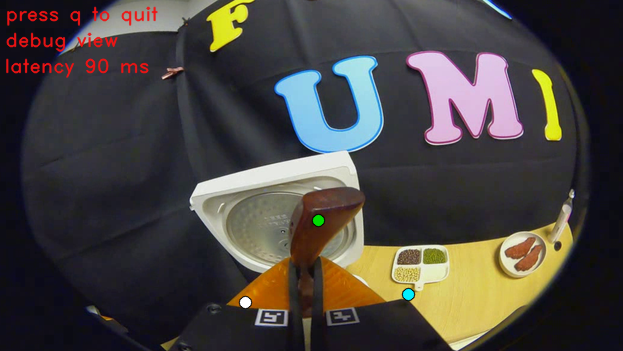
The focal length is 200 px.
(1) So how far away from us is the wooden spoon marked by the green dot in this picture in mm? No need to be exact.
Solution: 88mm
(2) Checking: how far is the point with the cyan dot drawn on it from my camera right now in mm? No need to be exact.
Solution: 341mm
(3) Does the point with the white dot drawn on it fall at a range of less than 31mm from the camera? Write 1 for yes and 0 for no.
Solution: 0
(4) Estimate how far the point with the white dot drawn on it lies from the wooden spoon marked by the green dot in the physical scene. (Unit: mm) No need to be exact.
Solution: 60mm
